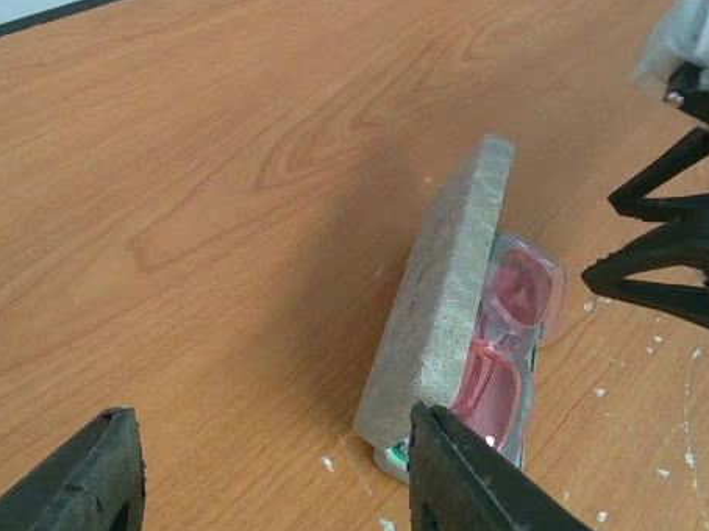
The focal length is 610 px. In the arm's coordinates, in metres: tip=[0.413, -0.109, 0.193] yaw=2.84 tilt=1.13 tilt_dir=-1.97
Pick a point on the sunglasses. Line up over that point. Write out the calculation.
Sunglasses: pixel (503, 339)
Going straight down, the gripper lands: below the picture
Gap right in the picture ≈ 0.143 m
Gap up in the picture ≈ 0.114 m
Picture right, in the arm's axes = (cos(yaw), sin(yaw)) = (cos(2.84), sin(2.84)) = (-0.955, 0.297)
Picture up, in the arm's axes = (-sin(yaw), cos(yaw)) = (-0.297, -0.955)
Move = gap right × picture right + gap up × picture up = 0.143 × (-0.955, 0.297) + 0.114 × (-0.297, -0.955) = (-0.170, -0.066) m
Target = tip + move = (0.413, -0.109) + (-0.170, -0.066) = (0.243, -0.175) m
Distance to move = √((-0.170)² + (-0.066)²) = 0.182 m
Already lined up (within 0.02 m)? 0.182 ≥ 0.02, so no
